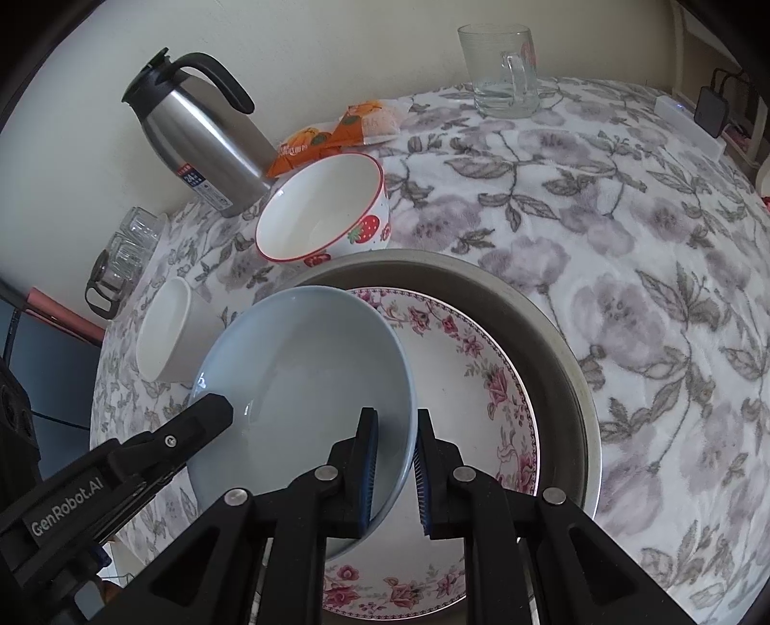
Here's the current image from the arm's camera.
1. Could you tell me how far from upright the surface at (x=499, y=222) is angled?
~90°
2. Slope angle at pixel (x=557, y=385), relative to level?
~18°
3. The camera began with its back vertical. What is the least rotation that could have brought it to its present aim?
~58°
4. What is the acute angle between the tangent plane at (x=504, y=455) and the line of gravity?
~45°
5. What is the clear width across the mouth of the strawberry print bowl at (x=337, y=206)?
~10.7 cm
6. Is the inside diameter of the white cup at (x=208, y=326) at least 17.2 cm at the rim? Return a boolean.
false
